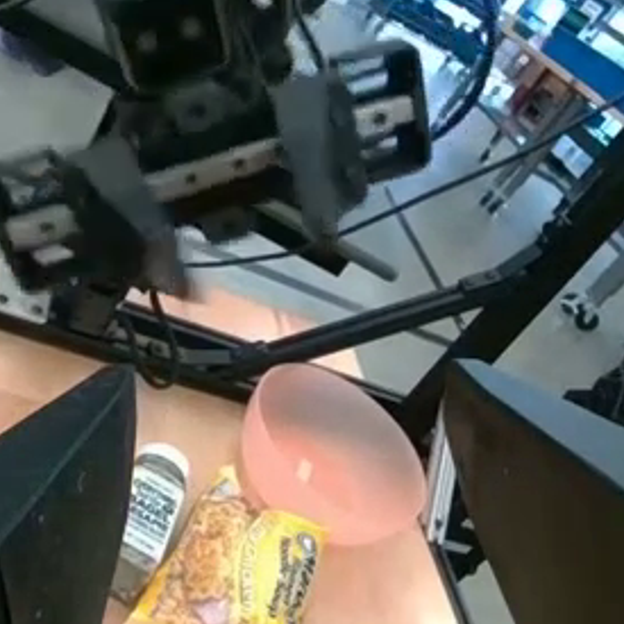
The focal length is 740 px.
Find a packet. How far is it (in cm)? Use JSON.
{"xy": [223, 600], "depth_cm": 47.3}
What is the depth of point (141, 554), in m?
0.470
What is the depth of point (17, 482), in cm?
6.9
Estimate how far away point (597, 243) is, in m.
0.641
